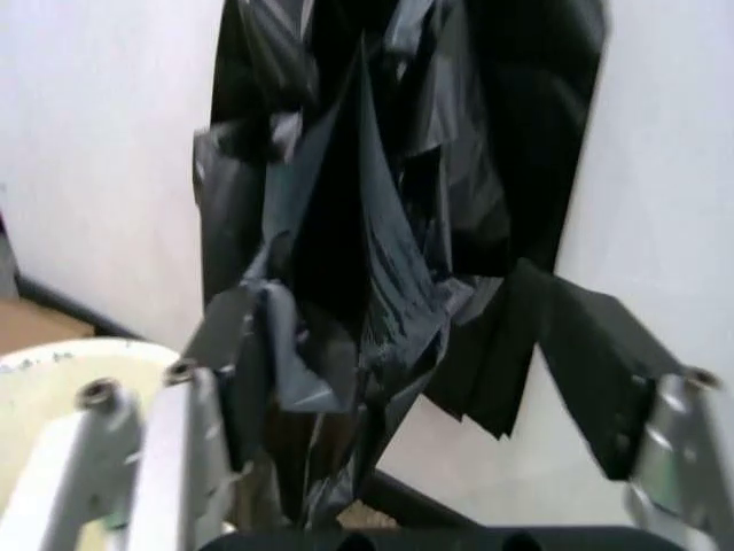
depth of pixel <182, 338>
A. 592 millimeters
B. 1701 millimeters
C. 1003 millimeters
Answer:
A
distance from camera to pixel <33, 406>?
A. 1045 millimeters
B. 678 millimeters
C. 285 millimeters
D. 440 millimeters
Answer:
C
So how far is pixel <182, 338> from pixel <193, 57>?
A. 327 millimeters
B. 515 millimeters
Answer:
A
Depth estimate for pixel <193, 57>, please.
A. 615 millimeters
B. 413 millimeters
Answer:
B
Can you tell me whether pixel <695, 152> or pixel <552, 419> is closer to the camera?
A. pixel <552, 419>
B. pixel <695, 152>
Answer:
B
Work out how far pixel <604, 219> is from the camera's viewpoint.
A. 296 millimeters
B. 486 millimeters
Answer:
A
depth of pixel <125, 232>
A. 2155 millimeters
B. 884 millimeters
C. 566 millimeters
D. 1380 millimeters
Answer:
C
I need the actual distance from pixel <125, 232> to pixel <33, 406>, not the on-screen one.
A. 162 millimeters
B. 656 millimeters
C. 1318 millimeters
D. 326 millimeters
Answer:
D
